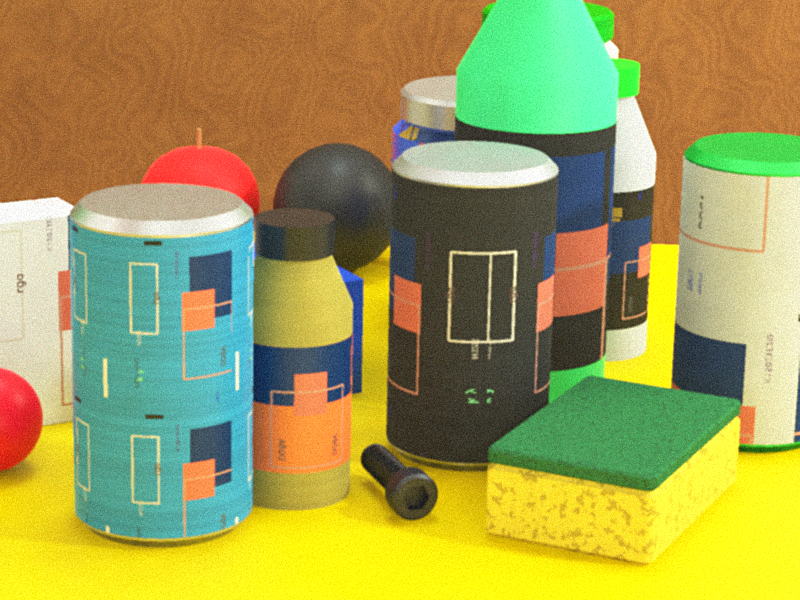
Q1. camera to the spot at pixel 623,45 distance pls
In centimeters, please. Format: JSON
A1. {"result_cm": 151.0}

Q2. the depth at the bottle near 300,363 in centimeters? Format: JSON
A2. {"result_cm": 87.0}

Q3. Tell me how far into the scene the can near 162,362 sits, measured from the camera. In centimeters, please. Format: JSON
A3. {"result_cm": 82.4}

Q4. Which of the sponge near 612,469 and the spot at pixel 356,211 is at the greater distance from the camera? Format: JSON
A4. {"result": "spot at pixel 356,211"}

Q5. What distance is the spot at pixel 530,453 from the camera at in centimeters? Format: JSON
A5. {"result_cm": 85.0}

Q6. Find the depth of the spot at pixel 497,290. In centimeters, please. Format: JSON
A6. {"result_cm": 90.7}

